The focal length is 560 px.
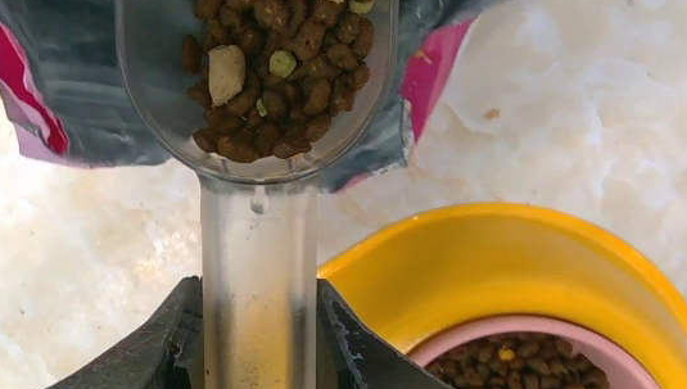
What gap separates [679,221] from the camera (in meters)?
0.275

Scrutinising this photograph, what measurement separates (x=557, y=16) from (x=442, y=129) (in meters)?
0.072

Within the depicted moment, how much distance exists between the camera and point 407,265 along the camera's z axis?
9.66 inches

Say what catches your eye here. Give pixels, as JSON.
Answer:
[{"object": "clear plastic scoop", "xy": [257, 30]}]

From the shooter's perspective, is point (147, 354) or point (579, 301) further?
point (579, 301)

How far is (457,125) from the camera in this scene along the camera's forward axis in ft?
0.877

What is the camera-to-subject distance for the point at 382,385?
80 mm

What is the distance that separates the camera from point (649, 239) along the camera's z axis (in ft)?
0.900

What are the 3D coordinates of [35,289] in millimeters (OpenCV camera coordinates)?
(-154, 47, 258)

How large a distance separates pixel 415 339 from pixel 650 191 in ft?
0.444

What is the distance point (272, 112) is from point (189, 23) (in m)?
0.026

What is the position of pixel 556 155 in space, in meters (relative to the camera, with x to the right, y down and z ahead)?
(0.097, -0.017, 0.270)

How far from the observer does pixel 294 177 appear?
11.0cm

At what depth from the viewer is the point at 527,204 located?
0.270 meters

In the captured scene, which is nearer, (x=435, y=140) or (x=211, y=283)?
(x=211, y=283)

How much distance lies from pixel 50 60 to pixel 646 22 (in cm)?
25.7

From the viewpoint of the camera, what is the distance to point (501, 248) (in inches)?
9.79

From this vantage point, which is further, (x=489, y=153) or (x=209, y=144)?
(x=489, y=153)
